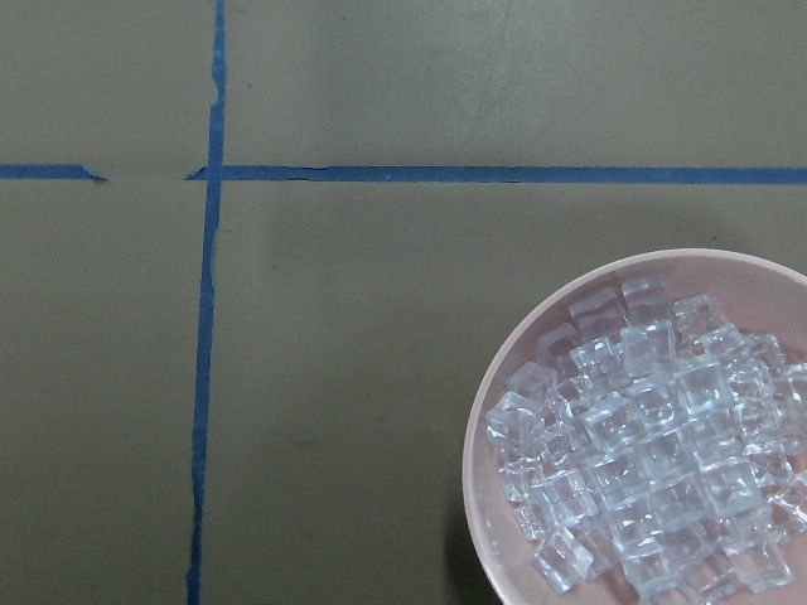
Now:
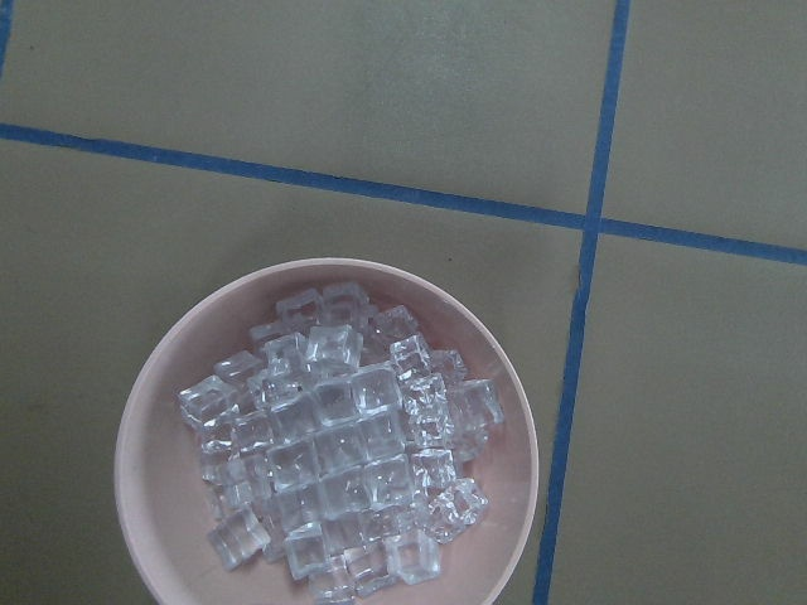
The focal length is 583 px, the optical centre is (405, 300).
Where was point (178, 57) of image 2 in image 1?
[397, 70]
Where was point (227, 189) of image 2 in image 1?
[467, 198]
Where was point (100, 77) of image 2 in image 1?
[322, 103]
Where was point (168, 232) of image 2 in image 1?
[414, 250]
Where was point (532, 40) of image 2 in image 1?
out of view
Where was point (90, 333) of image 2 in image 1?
[351, 363]
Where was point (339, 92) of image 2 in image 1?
[570, 78]
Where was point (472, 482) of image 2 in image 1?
[803, 475]
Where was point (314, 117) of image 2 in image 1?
[547, 109]
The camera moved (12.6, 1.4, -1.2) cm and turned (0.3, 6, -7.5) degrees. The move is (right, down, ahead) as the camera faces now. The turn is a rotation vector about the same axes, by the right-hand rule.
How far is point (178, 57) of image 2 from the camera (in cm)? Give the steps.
In image 1: (397, 70)
Lens distortion: small
Corrected for the turn = (397, 70) rotated by (-0.3, -6, 7.5) degrees = (366, 69)
Disparity in x = 366 − 178 = 188 px
Pixels from centre = 366 − 405 = -39 px
Depth = (focal length × move right − pixels from centre × move ahead) ÷ disparity = (583 × 12.6 − (-39) × (-1.2)) ÷ 188 = (7345.8 − 46.8) ÷ 188 = 7299 ÷ 188 = 38.8 cm
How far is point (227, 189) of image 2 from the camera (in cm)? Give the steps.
In image 1: (467, 198)
Lens distortion: small
Corrected for the turn = (467, 198) rotated by (-0.3, -6, 7.5) degrees = (418, 207)
Disparity in x = 418 − 227 = 191 px
Pixels from centre = 418 − 405 = 13 px
Depth = (focal length × move right − pixels from centre × move ahead) ÷ disparity = (583 × 12.6 − 13 × (-1.2)) ÷ 191 = (7345.8 − (-15.6)) ÷ 191 = 7361.4 ÷ 191 = 38.5 cm
